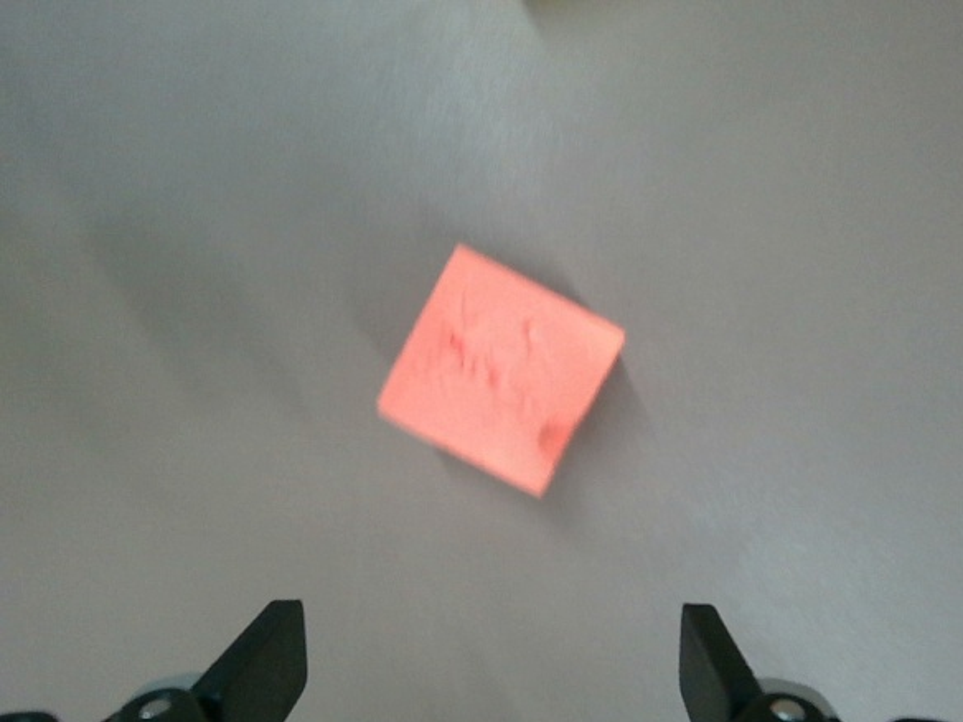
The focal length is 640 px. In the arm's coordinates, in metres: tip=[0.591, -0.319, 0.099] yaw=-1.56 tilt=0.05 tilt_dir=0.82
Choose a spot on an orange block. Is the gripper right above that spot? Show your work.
Orange block: at (503, 363)
Going straight down, the gripper lands at: (518, 536)
Error right in the picture ≈ 0.001 m
Error up in the picture ≈ 0.072 m
Picture right, in the arm's axes = (cos(yaw), sin(yaw)) = (cos(-1.56), sin(-1.56)) = (0.011, -1.000)
Picture up, in the arm's axes = (-sin(yaw), cos(yaw)) = (1.000, 0.011)
Move = error right × picture right + error up × picture up = 0.001 × (0.011, -1.000) + 0.072 × (1.000, 0.011) = (0.072, 0.000) m
Goal = tip + move = (0.591, -0.319) + (0.072, 0.000) = (0.663, -0.319) m
Length of the move = √(0.072² + 0.000²) = 0.072 m
Lined up (within 0.02 m)? 0.072 ≥ 0.02, so no
